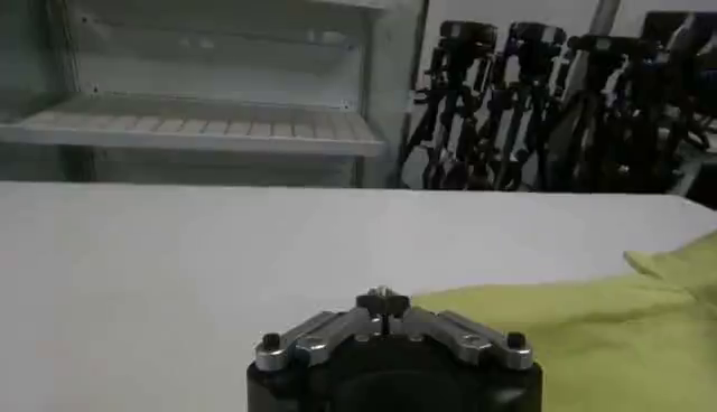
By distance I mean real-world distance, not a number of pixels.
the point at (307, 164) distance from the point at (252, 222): 90.2cm
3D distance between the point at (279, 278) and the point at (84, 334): 15.5cm
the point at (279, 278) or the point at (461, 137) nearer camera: the point at (279, 278)
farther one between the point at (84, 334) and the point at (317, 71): the point at (317, 71)
